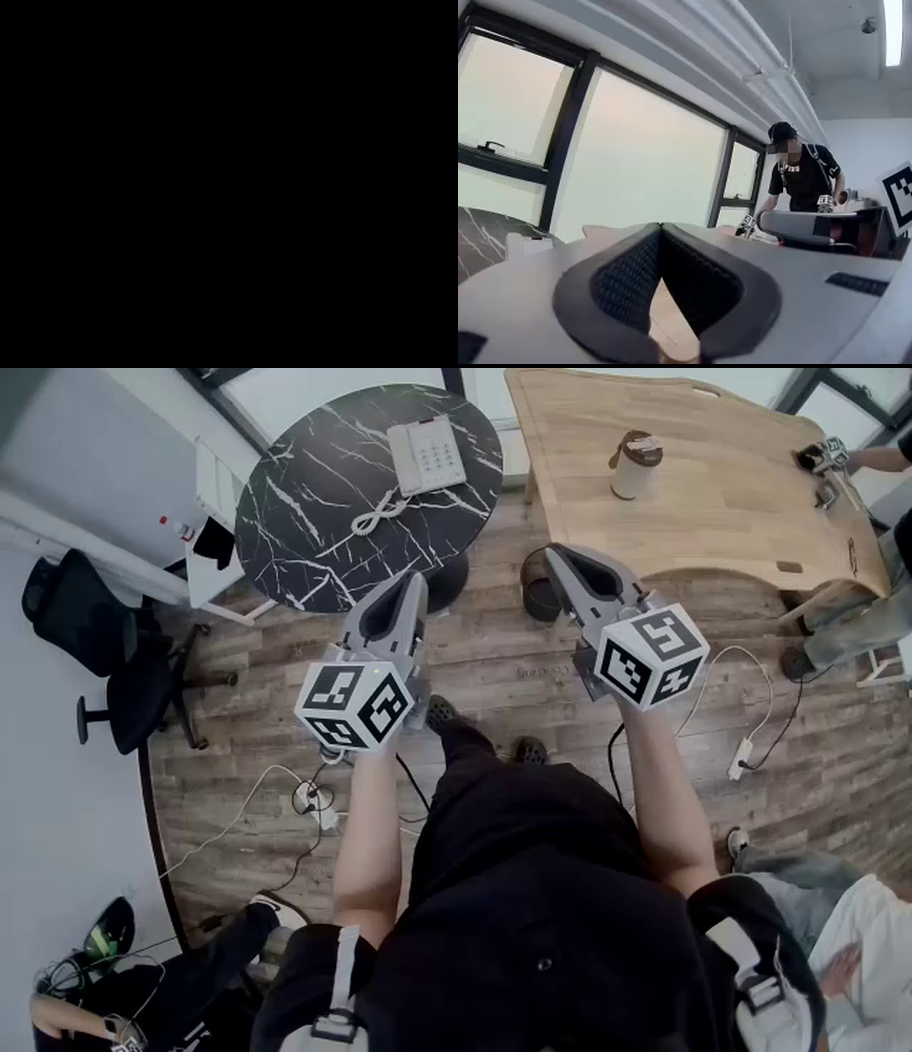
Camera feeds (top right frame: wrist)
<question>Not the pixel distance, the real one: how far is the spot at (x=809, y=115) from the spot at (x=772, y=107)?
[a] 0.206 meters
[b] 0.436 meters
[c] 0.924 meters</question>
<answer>b</answer>
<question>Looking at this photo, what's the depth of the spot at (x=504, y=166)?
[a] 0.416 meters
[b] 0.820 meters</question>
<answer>b</answer>
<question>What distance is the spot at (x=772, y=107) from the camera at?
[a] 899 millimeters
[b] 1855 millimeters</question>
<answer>b</answer>
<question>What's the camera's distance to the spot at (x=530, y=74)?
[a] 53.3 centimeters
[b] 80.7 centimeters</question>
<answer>b</answer>
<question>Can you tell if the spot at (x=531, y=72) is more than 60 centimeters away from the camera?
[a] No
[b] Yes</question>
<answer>b</answer>
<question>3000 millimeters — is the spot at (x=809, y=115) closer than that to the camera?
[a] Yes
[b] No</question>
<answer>a</answer>
